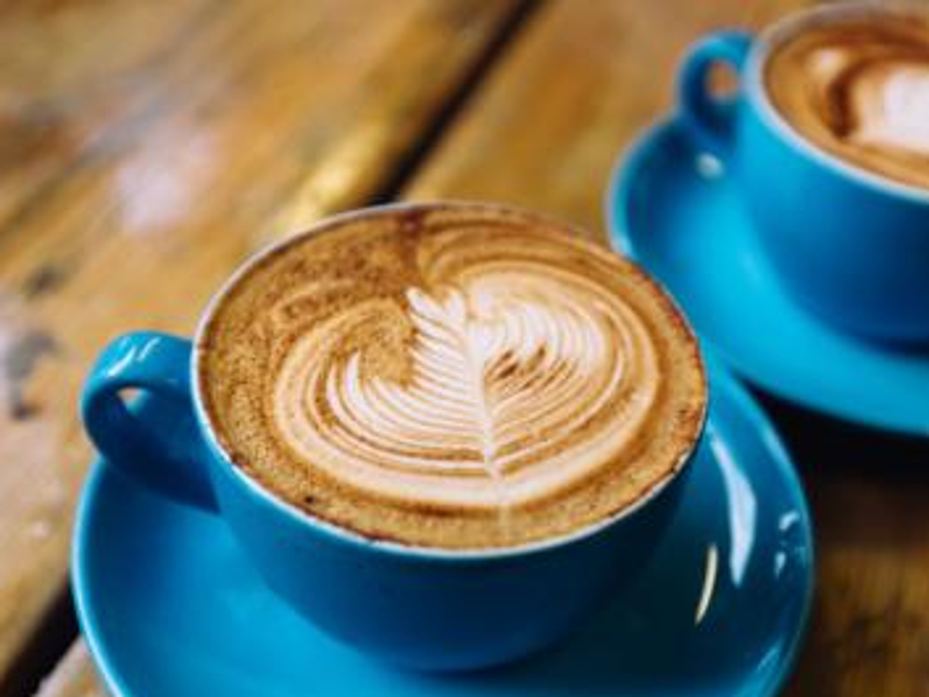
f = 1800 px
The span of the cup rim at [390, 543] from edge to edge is 9.1 cm.
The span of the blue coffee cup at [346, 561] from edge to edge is 10.3 cm.
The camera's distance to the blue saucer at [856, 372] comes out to 46.6 cm.
